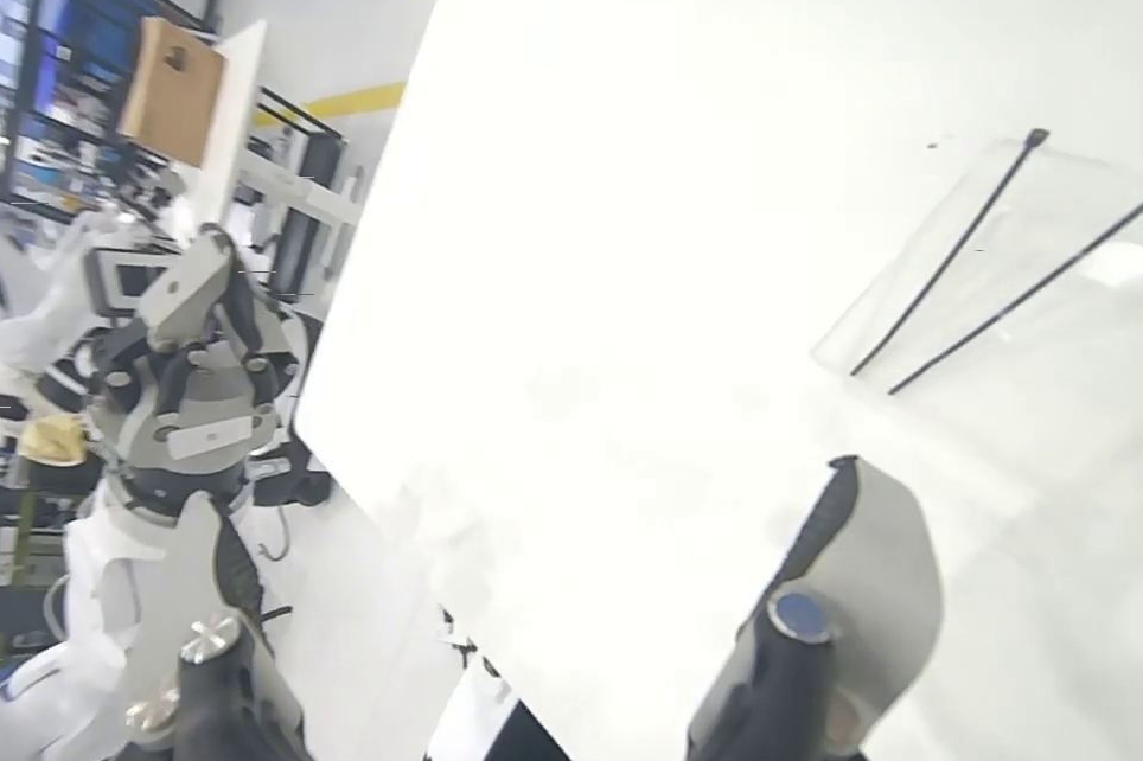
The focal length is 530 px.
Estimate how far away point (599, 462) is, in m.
0.344
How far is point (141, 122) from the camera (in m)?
1.349
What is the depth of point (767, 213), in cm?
28.5
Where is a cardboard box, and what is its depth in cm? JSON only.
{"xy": [174, 87], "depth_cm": 137.0}
